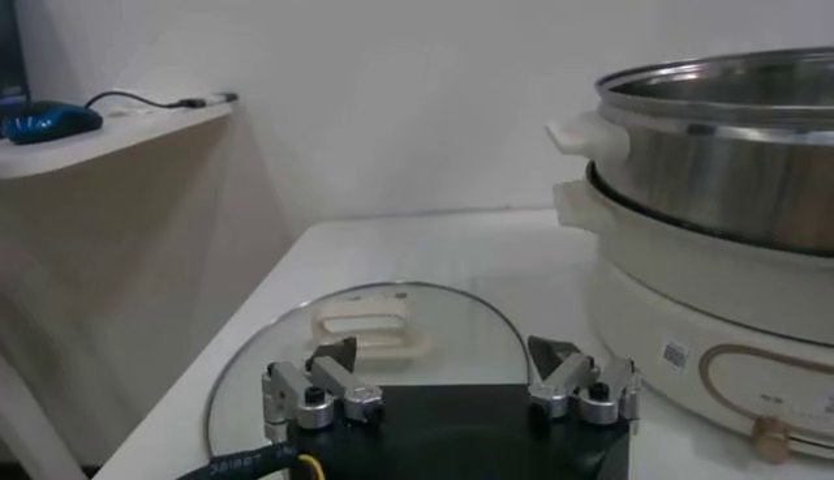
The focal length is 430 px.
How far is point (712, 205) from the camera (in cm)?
23.9
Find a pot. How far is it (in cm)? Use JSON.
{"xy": [705, 137], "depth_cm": 23.0}
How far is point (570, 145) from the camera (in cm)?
29.3
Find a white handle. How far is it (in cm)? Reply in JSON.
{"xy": [589, 137], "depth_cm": 29.2}
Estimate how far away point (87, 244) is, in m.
0.807
